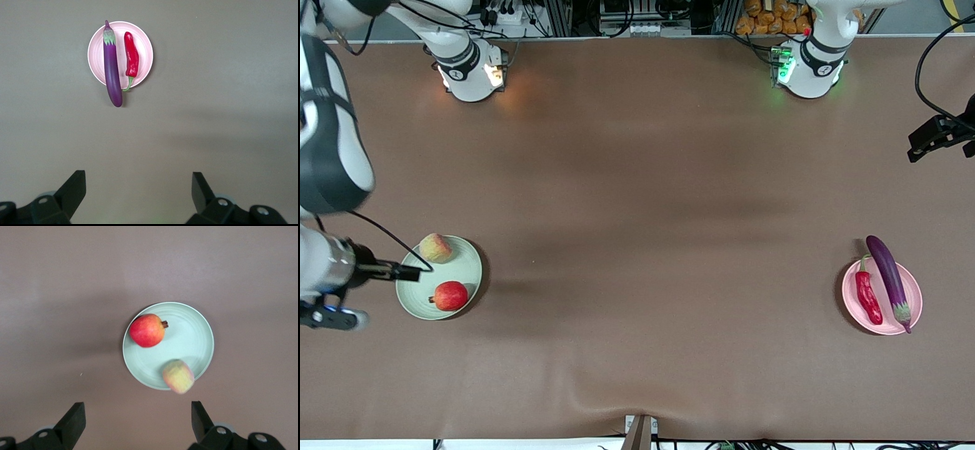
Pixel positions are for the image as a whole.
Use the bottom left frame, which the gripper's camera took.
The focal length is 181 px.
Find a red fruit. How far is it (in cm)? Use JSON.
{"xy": [147, 330], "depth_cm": 39.6}
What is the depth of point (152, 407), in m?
0.51
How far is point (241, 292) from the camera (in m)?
0.44
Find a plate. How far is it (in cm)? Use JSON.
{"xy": [191, 338], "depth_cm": 46.0}
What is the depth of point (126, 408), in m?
0.51
